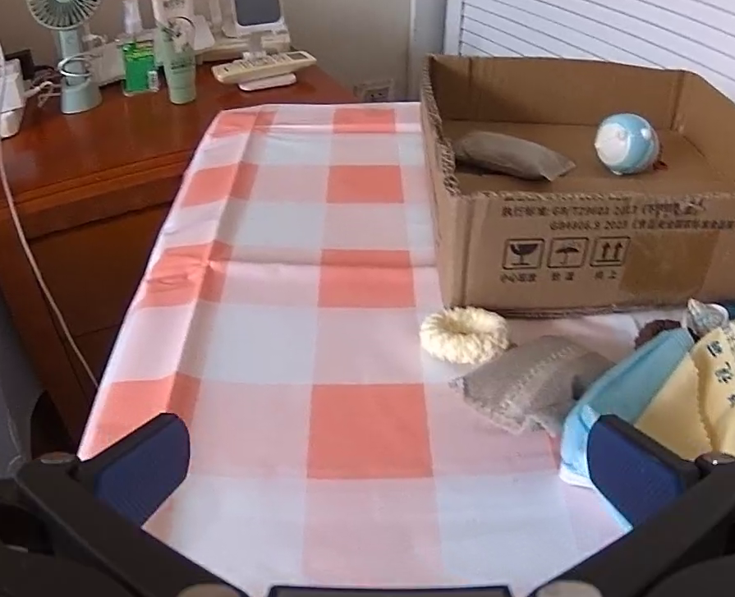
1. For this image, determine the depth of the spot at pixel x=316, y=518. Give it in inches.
9.5 inches
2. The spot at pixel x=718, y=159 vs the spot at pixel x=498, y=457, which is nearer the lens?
the spot at pixel x=498, y=457
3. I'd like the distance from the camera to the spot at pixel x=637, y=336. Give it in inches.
11.7 inches
